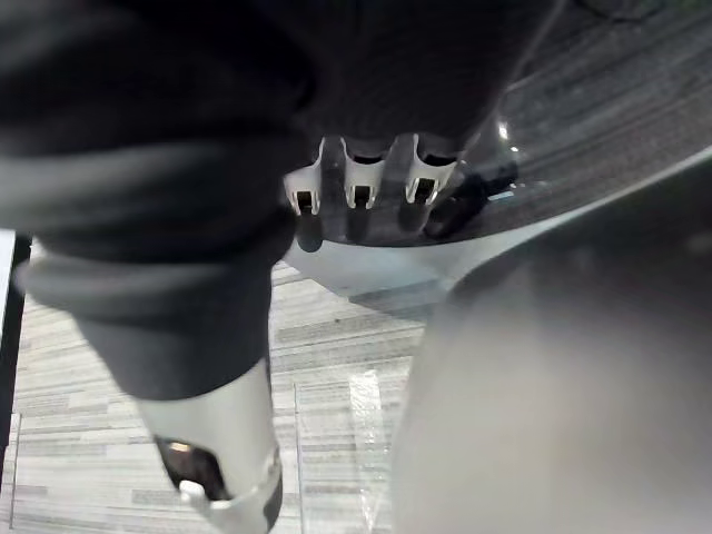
Compare the depth of the point at column 649, row 263 and the point at column 638, row 494; which is closer to the camera? Format: JSON Answer: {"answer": "point at column 638, row 494"}
What's the depth of the point at column 227, row 371 in this frame (mm)? Format: JSON Answer: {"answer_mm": 56}
Report the point-to-point distance between the point at column 638, row 494 and the point at column 227, row 371. [mm] Format: JSON Answer: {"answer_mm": 128}
What's the distance from my viewpoint to the point at column 65, row 409 (mm)? Format: JSON Answer: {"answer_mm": 907}
